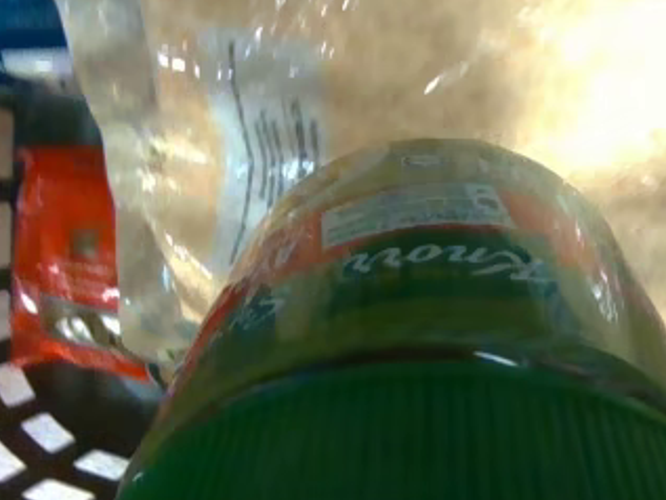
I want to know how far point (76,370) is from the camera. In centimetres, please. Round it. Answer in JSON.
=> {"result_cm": 30}
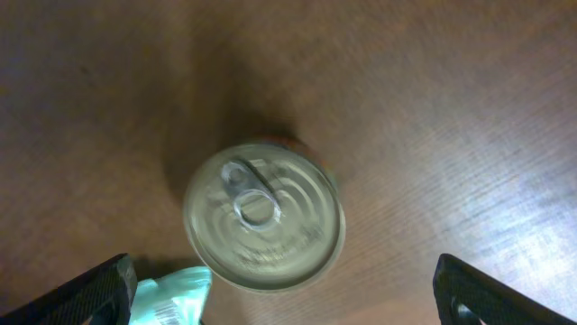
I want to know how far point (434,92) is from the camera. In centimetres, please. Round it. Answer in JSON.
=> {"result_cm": 14}
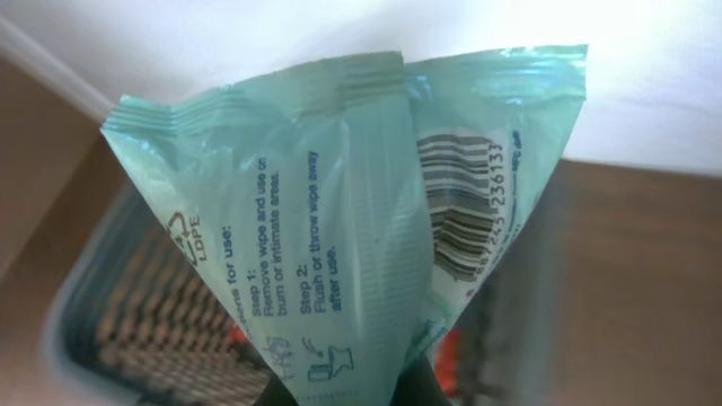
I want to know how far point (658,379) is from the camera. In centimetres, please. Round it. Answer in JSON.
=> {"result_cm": 41}
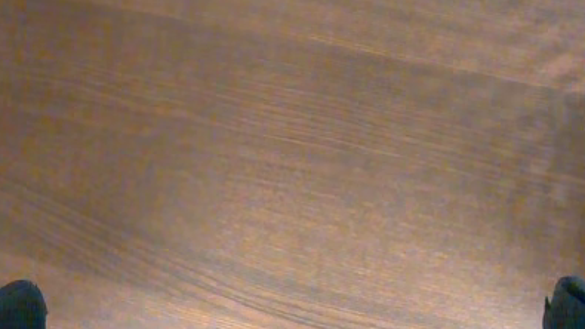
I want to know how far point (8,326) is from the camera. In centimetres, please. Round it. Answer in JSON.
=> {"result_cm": 8}
